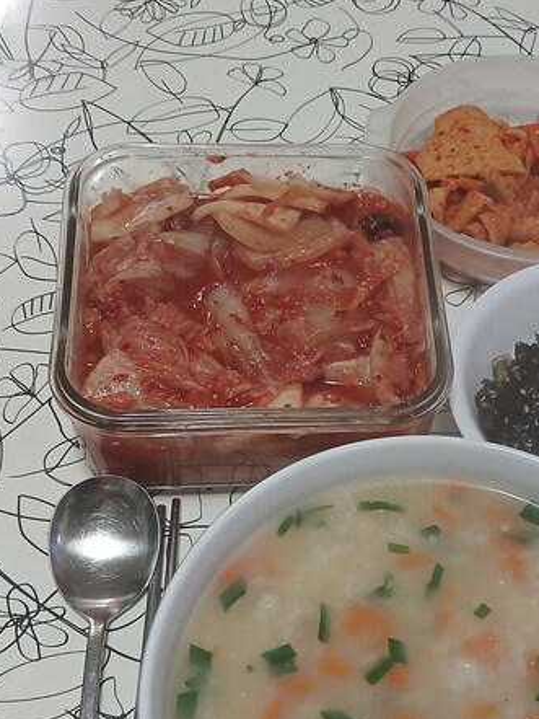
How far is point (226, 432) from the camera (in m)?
0.445
